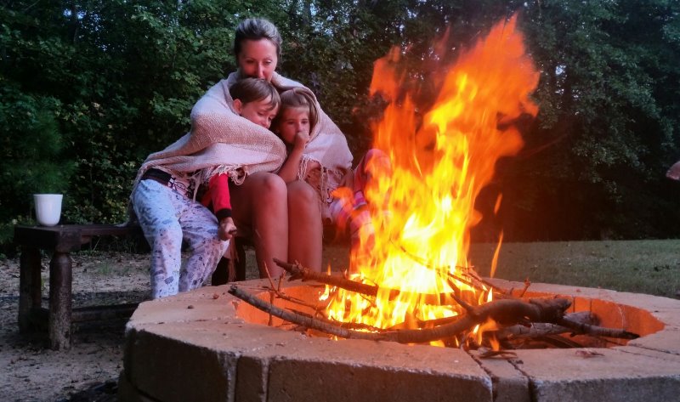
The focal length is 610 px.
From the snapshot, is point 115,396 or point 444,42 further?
point 444,42

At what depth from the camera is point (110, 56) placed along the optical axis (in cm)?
891

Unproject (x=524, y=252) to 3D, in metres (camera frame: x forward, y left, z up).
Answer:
(8.79, -2.66, -0.75)

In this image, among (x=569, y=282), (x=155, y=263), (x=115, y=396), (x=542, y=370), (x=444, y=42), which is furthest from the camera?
(x=444, y=42)

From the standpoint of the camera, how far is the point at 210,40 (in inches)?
359

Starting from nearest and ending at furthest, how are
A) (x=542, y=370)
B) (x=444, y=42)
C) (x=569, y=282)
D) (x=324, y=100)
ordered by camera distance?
1. (x=542, y=370)
2. (x=569, y=282)
3. (x=324, y=100)
4. (x=444, y=42)

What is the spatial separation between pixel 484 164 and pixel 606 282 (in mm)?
3638

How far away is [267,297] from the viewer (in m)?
2.56

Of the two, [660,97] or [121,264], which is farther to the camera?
[660,97]

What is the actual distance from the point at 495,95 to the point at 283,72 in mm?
6416

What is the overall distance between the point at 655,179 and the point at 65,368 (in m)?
14.1

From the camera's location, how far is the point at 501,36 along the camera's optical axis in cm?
765

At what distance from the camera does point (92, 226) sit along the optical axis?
352 centimetres

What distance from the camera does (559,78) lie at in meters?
11.5

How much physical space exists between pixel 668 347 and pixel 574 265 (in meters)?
5.85

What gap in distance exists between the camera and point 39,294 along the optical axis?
12.4ft

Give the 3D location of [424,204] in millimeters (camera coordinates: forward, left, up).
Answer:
(2787, -388, -16)

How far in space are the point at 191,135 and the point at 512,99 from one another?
70.0 inches

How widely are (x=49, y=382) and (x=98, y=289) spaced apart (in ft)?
10.1

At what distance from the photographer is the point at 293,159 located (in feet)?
11.8

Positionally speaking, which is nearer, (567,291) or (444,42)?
(567,291)

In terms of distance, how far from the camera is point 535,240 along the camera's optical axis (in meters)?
13.5

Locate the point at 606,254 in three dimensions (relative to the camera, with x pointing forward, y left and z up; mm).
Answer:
(8547, -3749, -753)
